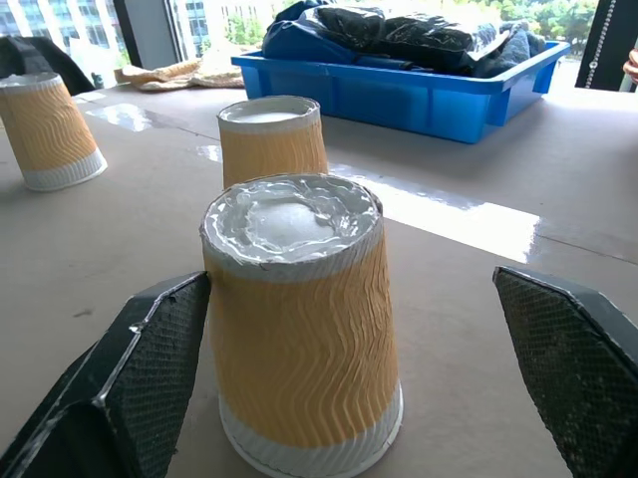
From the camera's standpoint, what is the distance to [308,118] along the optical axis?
18.5 centimetres

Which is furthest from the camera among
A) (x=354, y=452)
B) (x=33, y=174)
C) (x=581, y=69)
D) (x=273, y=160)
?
(x=581, y=69)

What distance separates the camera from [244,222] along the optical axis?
0.110 metres

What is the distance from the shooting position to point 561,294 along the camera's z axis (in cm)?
7.5

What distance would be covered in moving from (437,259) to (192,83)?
0.602 meters

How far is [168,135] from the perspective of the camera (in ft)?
1.485

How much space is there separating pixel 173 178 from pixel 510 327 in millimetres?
316

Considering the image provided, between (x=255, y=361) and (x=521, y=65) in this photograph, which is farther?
(x=521, y=65)

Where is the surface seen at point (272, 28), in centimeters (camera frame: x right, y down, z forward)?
(-5.3, -26.8, 49.3)

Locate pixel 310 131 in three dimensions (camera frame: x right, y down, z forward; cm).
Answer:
(-0.2, -5.2, 18.8)

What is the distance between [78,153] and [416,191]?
0.960 feet

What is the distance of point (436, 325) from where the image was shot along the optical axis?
0.177 m

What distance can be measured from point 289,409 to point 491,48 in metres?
0.435

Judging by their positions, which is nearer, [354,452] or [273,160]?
[354,452]

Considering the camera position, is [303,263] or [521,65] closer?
[303,263]

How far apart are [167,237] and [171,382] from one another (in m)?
0.202

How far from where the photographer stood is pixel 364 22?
438 millimetres

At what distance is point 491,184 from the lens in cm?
29.1

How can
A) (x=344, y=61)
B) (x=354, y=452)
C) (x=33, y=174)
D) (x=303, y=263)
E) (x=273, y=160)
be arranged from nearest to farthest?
(x=303, y=263), (x=354, y=452), (x=273, y=160), (x=33, y=174), (x=344, y=61)

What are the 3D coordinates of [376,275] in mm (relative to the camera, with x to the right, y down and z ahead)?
(17, 10, 109)

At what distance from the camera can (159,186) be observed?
0.335 m

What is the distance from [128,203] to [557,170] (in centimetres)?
33.9

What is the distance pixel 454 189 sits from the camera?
29.0 centimetres
